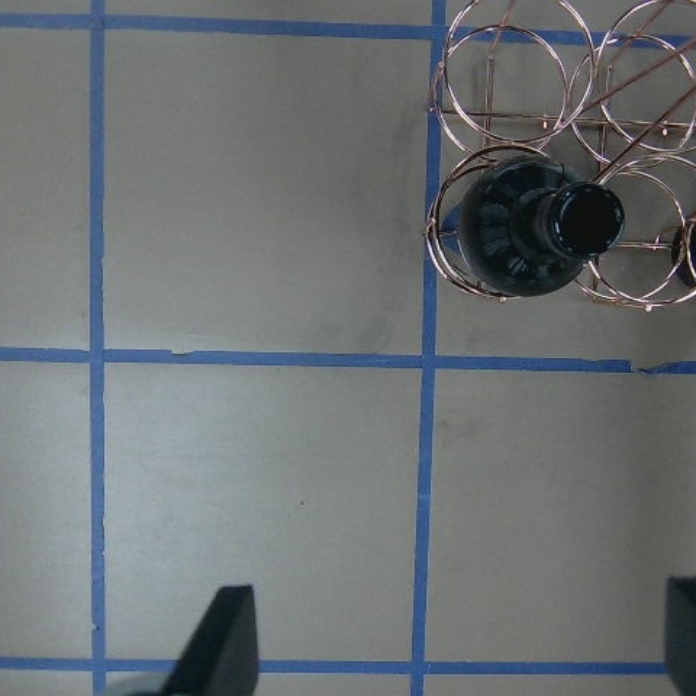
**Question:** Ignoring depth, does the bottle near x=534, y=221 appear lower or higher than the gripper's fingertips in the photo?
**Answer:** Higher

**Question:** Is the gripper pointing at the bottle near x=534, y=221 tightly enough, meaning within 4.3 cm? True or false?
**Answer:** False

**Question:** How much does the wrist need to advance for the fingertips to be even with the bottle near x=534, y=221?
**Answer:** 12.3 cm

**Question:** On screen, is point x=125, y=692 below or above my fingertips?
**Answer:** Below

